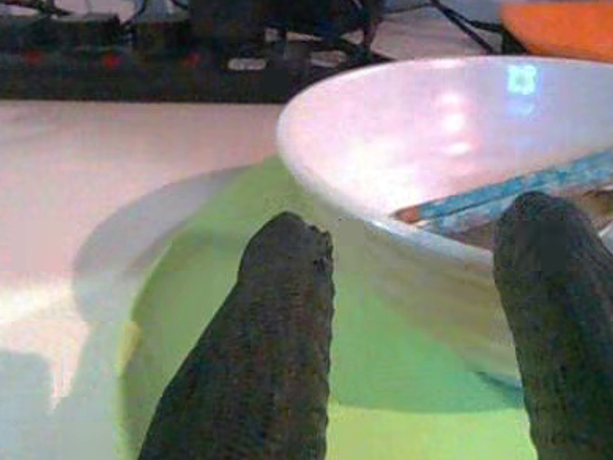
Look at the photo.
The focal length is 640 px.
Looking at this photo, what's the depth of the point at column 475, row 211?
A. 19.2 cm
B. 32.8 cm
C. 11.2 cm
A
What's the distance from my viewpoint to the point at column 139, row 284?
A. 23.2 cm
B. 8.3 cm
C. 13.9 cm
A
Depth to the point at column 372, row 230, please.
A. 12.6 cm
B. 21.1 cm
A
